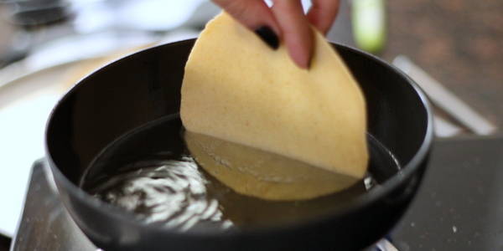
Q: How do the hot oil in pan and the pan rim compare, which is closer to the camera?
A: the pan rim
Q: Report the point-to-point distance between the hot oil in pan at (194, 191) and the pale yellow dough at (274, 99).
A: 3.5 inches
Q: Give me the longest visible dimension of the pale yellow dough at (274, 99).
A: 5.3 inches
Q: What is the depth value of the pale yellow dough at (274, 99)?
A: 25.7 inches
